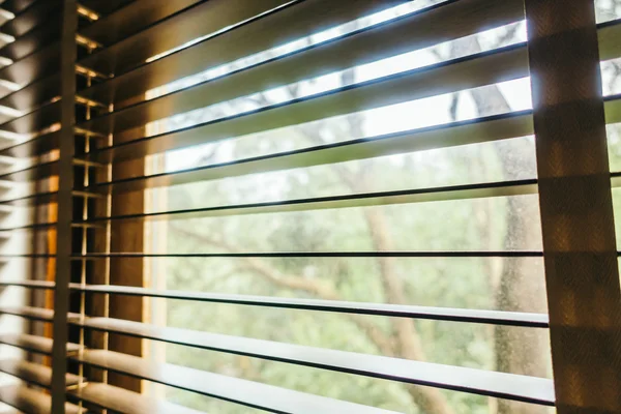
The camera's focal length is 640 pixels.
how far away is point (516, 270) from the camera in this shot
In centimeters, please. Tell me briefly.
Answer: Around 62.1cm.
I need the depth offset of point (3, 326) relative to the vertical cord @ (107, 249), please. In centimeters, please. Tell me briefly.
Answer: Just about 12.4cm.
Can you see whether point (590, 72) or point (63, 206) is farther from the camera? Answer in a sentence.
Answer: I think point (63, 206).
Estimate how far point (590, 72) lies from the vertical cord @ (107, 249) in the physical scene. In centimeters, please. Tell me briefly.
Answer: Around 58.6cm, point to point.
